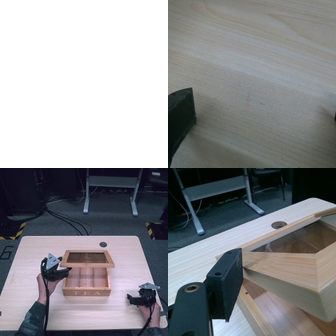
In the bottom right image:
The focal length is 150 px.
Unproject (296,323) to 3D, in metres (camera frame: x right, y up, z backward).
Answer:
(0.070, -0.112, -0.232)

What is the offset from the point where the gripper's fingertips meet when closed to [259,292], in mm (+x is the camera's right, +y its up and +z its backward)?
(-10, -70, -176)

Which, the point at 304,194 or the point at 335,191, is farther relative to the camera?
the point at 304,194

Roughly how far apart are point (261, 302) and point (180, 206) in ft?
7.629

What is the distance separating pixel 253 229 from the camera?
472 millimetres

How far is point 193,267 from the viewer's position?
37.7 centimetres

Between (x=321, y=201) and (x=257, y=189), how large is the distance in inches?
96.80

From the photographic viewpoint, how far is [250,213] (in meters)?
2.094

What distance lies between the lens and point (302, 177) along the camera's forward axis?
1445 mm

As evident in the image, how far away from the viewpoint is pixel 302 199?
5.190ft

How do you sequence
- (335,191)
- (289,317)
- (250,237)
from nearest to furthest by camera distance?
(289,317) → (250,237) → (335,191)

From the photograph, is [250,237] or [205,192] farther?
[205,192]

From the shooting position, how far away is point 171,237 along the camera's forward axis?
1.830 m

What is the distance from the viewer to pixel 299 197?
160.5cm

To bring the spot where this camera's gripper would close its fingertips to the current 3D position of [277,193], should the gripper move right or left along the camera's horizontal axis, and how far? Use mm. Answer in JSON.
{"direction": "right", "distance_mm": 423}

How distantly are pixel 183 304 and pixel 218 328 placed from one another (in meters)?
0.218

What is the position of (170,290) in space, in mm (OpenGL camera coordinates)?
(-165, -78, -334)

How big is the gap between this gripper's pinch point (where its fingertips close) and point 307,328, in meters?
0.167

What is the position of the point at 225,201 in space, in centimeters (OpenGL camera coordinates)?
(-42.4, 80.9, -253.1)

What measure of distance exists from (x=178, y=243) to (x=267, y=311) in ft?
5.488

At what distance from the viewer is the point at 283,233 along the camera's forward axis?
0.293 meters

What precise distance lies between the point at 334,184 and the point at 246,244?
48.67 inches

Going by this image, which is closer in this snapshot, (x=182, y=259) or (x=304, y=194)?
(x=182, y=259)

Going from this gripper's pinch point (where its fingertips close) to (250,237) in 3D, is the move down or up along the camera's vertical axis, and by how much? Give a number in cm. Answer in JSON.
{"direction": "up", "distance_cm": 4.9}

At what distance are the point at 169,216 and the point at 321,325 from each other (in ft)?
6.169

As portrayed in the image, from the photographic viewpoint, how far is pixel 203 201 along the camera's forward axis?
240.1cm

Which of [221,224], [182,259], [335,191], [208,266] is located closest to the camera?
[208,266]
